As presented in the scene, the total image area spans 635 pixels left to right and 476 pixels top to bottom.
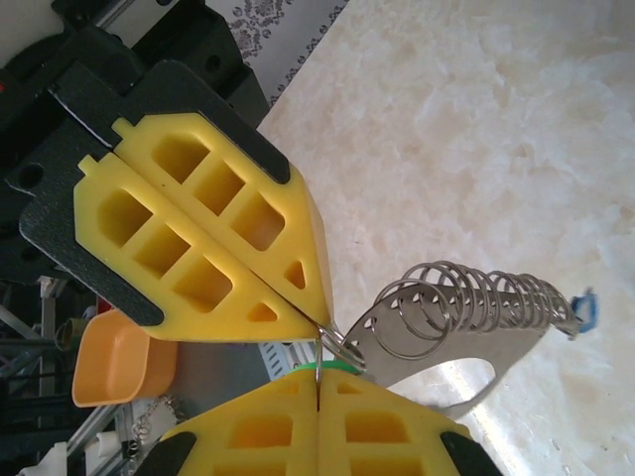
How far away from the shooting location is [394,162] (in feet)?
1.46

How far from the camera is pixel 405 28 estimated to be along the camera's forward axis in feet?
1.56

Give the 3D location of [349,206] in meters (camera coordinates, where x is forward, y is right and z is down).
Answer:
(0.476, 0.039, -0.043)

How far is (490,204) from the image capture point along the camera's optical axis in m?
0.36

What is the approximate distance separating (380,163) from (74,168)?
0.40 metres

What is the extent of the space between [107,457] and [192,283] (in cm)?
86.8

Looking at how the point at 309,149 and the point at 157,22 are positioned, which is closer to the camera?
the point at 157,22

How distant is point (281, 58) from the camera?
65.5cm

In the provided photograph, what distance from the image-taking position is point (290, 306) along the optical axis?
9.2 centimetres

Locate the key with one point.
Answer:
[319,359]

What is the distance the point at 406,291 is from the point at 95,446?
948mm

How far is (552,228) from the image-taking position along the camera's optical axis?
0.32 m

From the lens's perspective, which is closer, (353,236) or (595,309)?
(595,309)

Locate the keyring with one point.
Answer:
[445, 307]

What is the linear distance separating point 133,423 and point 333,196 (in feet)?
1.96

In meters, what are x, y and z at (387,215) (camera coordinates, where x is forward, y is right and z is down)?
(0.435, 0.078, -0.030)

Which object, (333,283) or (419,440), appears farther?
(333,283)

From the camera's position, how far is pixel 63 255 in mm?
85

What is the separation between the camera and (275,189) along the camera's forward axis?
0.299 feet
